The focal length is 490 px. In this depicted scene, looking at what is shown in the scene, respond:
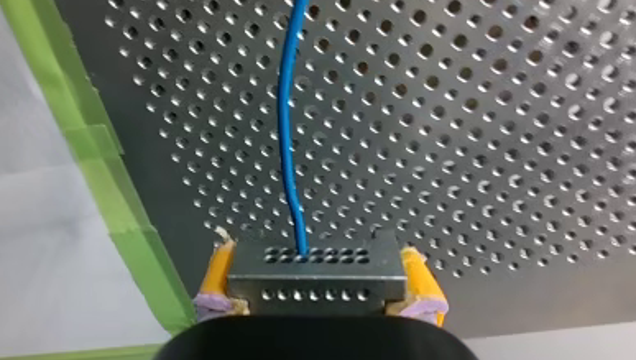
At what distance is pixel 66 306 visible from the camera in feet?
1.54

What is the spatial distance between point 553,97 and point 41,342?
51.9 cm

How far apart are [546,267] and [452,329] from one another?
0.299ft

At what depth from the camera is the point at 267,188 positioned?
1.217 ft

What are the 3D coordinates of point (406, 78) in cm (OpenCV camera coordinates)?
(5.6, -6.4, 31.4)

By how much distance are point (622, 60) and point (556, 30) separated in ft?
0.14

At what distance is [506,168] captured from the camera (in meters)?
0.33

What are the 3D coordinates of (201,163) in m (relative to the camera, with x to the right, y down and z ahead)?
(-0.087, -0.012, 0.366)

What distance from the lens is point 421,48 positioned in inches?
12.05

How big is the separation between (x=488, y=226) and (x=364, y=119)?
0.392 feet

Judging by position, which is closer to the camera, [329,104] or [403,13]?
[403,13]

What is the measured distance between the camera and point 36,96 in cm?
36.2

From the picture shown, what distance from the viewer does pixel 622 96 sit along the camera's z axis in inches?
11.83

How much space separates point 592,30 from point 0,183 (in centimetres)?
45.1

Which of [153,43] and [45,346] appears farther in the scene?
[45,346]

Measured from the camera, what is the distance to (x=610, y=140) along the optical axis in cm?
31.5

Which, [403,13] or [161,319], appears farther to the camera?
[161,319]

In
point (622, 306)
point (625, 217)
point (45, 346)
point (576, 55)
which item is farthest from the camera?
point (45, 346)

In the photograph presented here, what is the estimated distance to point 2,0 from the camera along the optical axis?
32.9 centimetres

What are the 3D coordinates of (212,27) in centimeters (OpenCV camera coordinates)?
(-6.7, -9.7, 31.6)

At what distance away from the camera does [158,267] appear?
42.2cm

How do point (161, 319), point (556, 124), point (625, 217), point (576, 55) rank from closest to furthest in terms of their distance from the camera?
point (576, 55), point (556, 124), point (625, 217), point (161, 319)

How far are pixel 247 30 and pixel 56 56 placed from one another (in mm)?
138
